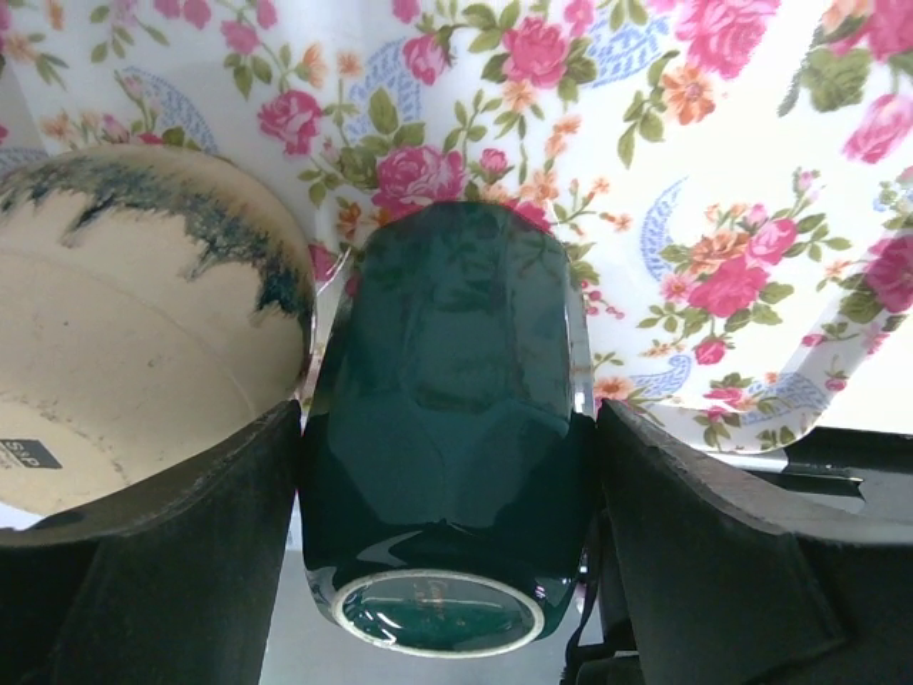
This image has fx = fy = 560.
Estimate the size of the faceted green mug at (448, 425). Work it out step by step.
True size ≈ 12.4 cm
Opposite edges: (448, 203), (448, 657)
Size in pixels = 657 - 203 = 454 px
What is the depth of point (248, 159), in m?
0.17
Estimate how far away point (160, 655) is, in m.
0.08
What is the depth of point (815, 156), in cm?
16.6
